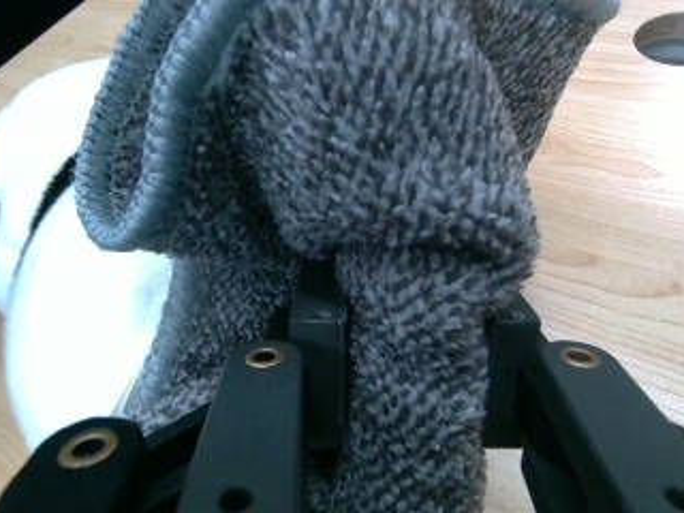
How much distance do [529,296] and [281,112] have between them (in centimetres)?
16.4

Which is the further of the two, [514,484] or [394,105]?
[514,484]

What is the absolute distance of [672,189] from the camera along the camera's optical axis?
0.690 feet

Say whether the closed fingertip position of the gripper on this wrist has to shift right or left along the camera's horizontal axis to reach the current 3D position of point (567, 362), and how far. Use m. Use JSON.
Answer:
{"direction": "right", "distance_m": 0.023}

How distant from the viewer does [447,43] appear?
0.208ft

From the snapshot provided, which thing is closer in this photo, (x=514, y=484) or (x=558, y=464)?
(x=558, y=464)

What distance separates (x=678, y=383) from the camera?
6.60 inches

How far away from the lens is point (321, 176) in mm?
72

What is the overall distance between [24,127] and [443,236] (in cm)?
19.4

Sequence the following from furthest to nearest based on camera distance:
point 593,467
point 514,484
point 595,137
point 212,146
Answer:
point 595,137
point 514,484
point 212,146
point 593,467

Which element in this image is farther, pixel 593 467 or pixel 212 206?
pixel 212 206

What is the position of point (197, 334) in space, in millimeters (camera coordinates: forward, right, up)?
(92, -28, -15)

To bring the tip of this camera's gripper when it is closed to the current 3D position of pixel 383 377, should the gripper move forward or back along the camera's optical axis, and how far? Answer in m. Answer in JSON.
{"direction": "back", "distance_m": 0.039}

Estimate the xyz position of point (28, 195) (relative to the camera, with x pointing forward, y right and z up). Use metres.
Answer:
(0.178, -0.118, 0.023)

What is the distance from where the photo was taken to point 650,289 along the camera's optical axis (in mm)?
189

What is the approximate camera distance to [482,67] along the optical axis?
0.215 feet

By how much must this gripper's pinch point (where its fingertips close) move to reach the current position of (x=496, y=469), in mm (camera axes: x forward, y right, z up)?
(57, 45, -72)

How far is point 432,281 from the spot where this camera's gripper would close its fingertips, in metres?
0.042

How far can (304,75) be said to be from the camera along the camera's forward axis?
6.7 cm

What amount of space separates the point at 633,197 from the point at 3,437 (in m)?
0.327

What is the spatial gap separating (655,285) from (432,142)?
0.565ft

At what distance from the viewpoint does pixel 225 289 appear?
92 millimetres

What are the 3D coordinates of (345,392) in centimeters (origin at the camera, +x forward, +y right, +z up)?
(7.7, 0.1, -2.3)

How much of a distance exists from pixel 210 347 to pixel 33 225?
0.398 ft

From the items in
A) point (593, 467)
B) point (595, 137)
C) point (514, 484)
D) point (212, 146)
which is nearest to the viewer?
point (593, 467)

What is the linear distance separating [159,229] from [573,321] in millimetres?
171

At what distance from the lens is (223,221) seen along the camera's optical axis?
0.085 metres
